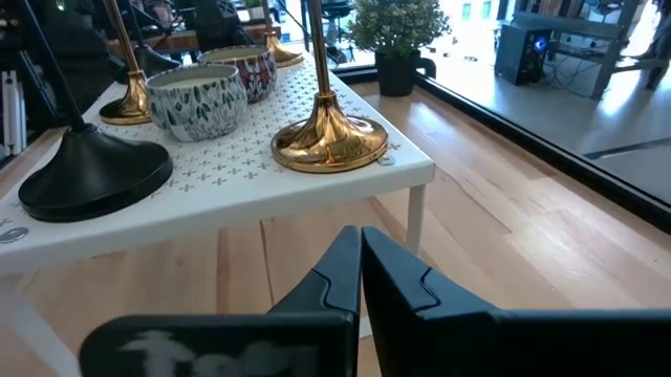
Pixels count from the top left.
the brass holder at (331,142) vs the gold holder at (124,111), which is further away
Answer:
gold holder
Estimate depth: the round patterned candle jar at (196,93). [millimeters] No need to be exact. Leave out the unit.
Answer:
195
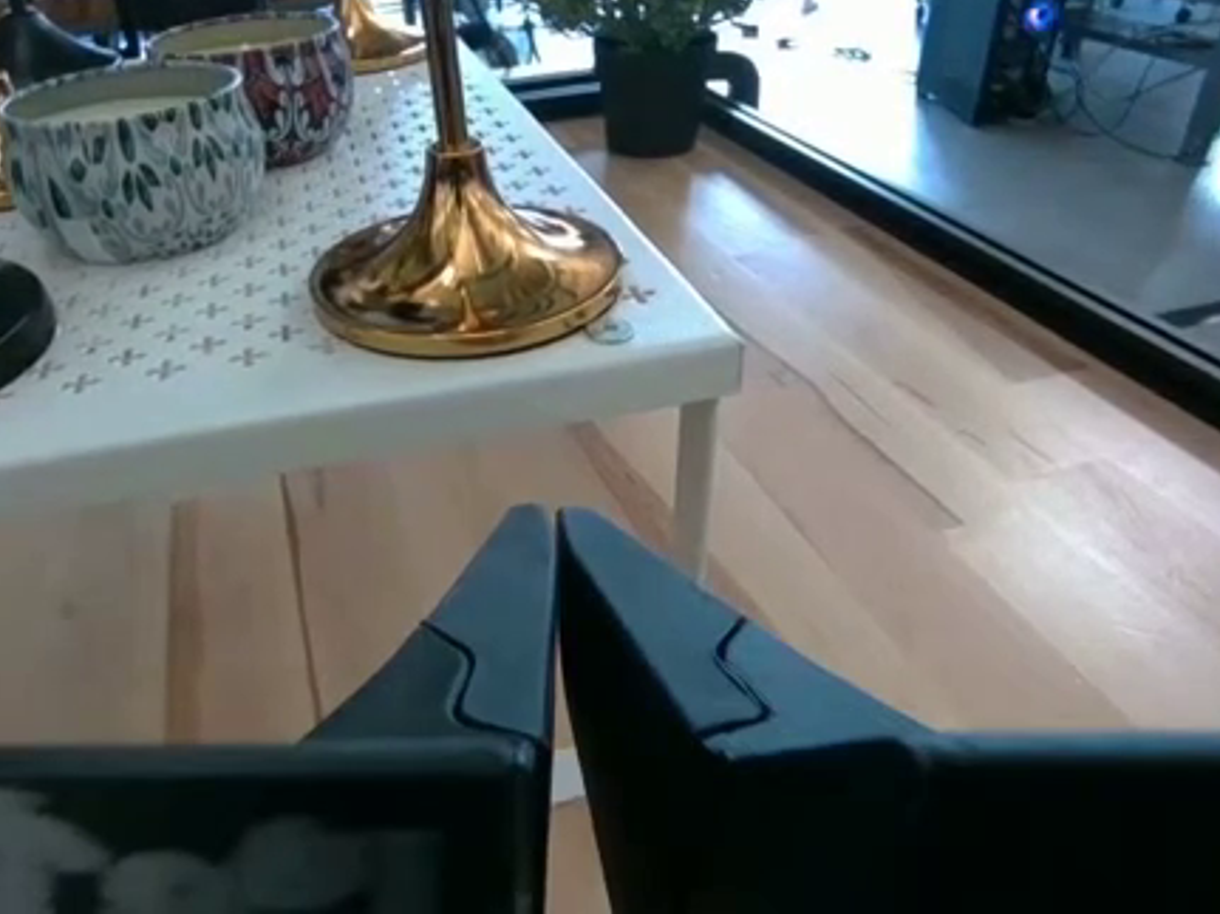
Estimate depth: the brass holder at (471,278). [millimeters] No need to be exact. Leave out the unit.
Answer:
175
